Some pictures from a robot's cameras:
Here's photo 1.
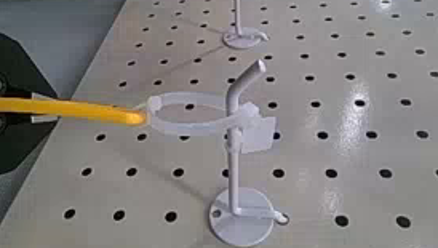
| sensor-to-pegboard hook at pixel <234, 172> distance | 15.0 centimeters. |
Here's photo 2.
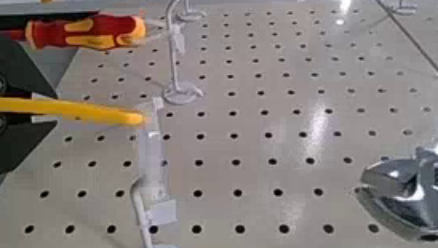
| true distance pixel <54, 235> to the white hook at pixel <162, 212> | 10.6 centimeters. |
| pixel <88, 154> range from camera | 28.4 centimeters. |
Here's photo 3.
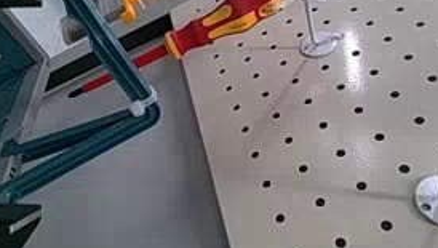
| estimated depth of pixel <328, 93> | 29.3 centimeters. |
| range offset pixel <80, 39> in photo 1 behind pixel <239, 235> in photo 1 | 21.3 centimeters. |
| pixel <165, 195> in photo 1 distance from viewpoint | 19.5 centimeters. |
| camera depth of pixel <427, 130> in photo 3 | 24.3 centimeters. |
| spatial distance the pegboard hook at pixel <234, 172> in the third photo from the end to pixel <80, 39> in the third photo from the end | 31.2 centimeters. |
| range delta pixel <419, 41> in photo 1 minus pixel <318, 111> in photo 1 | 5.0 centimeters. |
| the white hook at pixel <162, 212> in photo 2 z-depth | 17.2 centimeters. |
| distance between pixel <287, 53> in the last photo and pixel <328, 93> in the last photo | 7.0 centimeters. |
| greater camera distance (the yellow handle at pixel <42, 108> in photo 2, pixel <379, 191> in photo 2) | Pixel <379, 191> in photo 2. |
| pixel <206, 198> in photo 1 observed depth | 19.2 centimeters. |
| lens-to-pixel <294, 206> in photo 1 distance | 18.5 centimeters. |
